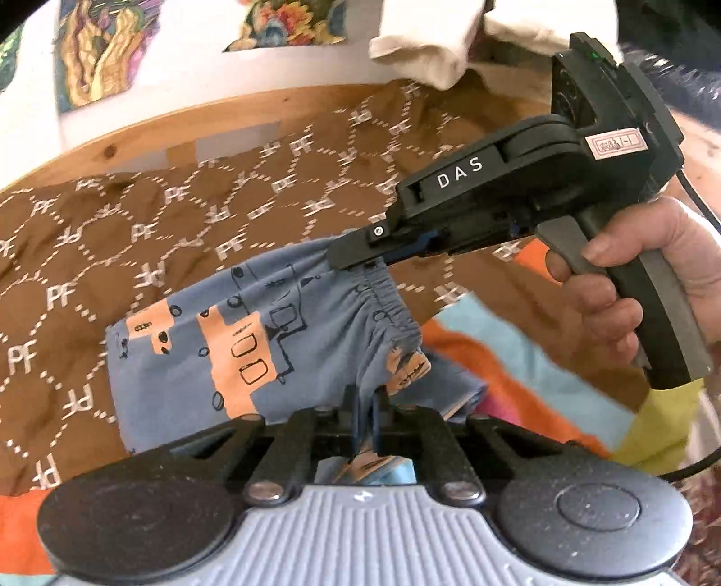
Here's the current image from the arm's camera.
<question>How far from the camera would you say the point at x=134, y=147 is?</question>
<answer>349 millimetres.</answer>
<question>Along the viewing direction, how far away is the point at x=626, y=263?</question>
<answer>110 millimetres.</answer>
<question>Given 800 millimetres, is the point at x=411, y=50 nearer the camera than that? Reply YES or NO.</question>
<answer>YES.</answer>
